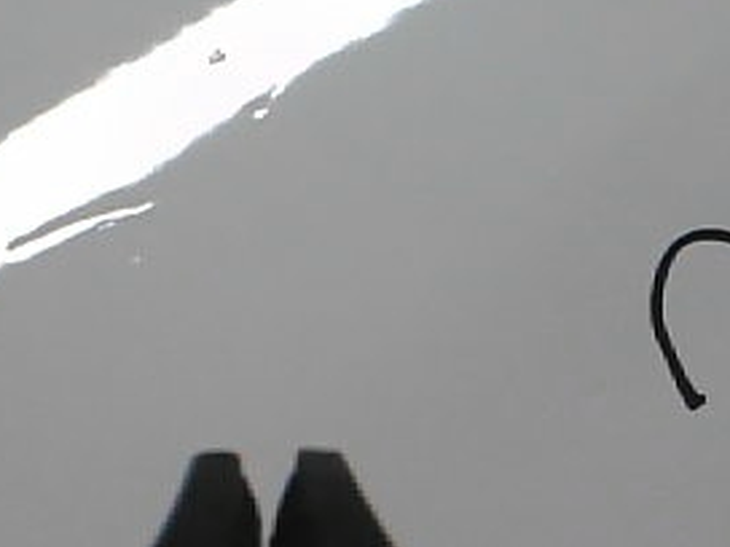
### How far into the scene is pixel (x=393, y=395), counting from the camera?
28.2 cm

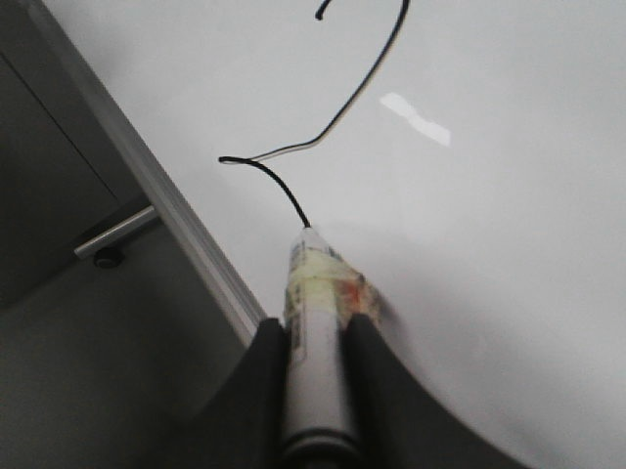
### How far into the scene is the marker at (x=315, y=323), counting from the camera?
10.2 cm

